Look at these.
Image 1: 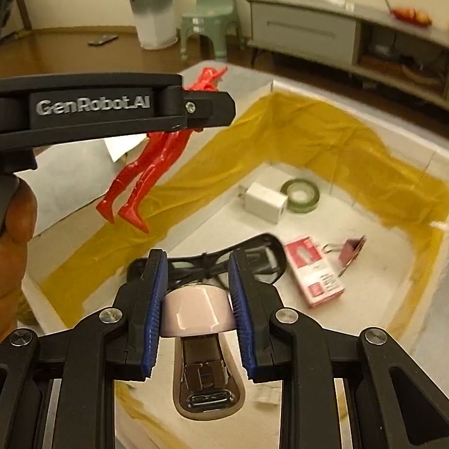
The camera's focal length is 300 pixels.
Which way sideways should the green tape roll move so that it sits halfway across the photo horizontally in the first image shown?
left
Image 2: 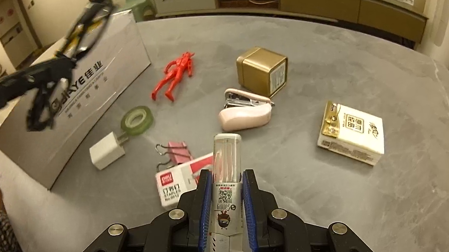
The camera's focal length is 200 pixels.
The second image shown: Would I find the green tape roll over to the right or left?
left
